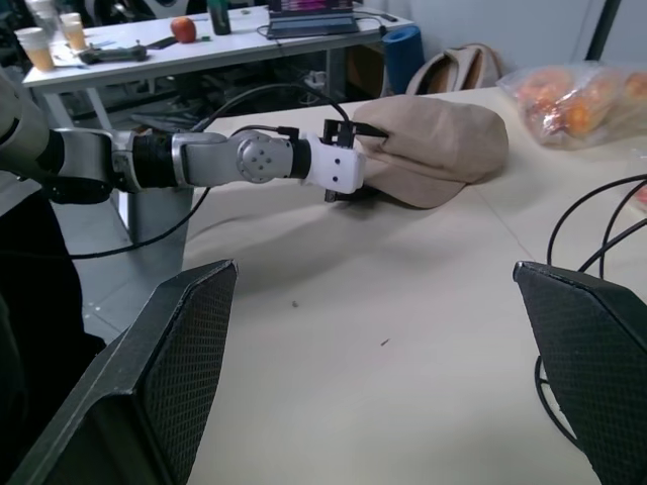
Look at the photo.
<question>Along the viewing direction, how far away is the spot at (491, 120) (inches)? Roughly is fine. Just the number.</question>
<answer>21</answer>
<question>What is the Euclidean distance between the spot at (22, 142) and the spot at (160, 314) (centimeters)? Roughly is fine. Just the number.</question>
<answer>34</answer>
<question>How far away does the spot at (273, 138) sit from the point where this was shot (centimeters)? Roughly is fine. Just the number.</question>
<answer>42</answer>
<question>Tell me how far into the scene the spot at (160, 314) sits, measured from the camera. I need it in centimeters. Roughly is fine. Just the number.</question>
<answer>7</answer>
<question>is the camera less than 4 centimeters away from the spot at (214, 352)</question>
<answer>No</answer>
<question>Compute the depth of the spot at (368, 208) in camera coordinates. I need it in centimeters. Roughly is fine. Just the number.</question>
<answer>52</answer>
